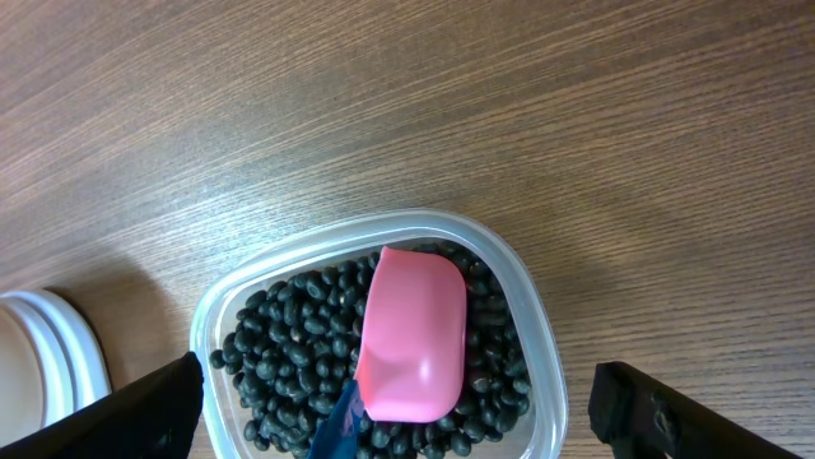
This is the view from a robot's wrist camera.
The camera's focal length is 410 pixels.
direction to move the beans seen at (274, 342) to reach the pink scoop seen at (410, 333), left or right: right
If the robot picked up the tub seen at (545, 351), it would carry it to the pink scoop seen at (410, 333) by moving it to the left in the frame.
